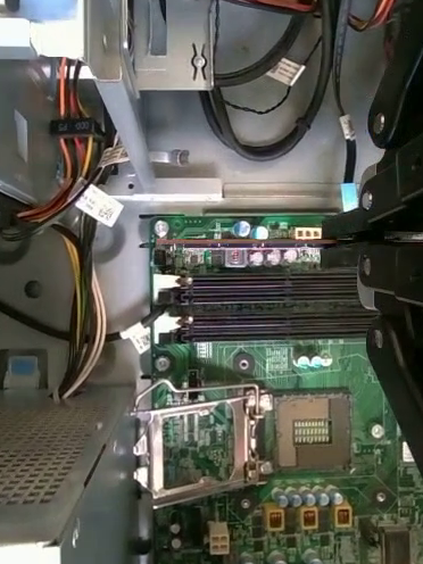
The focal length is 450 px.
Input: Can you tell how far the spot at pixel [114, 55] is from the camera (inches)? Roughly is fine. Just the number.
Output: 5
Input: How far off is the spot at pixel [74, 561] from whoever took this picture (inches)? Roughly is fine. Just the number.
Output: 4
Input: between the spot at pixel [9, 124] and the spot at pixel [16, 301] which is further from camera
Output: spot at pixel [16, 301]
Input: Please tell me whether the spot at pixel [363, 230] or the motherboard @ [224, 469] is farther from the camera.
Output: motherboard @ [224, 469]
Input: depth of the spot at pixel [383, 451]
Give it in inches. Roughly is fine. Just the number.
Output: 10
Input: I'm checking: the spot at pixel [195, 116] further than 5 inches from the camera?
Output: Yes
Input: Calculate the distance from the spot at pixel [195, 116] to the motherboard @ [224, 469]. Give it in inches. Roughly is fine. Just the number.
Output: 8
